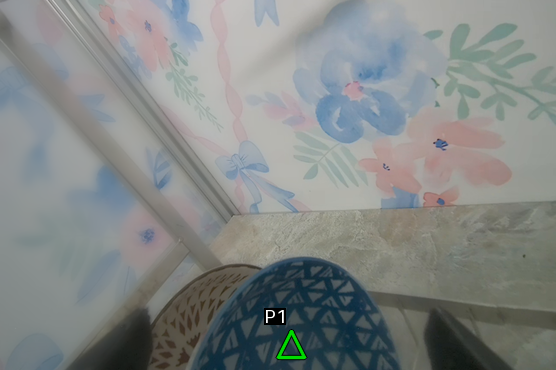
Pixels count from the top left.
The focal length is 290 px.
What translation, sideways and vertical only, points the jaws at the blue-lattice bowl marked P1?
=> Right 0.3 cm / down 7.4 cm
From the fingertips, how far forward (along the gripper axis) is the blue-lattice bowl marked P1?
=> Approx. 4.1 cm
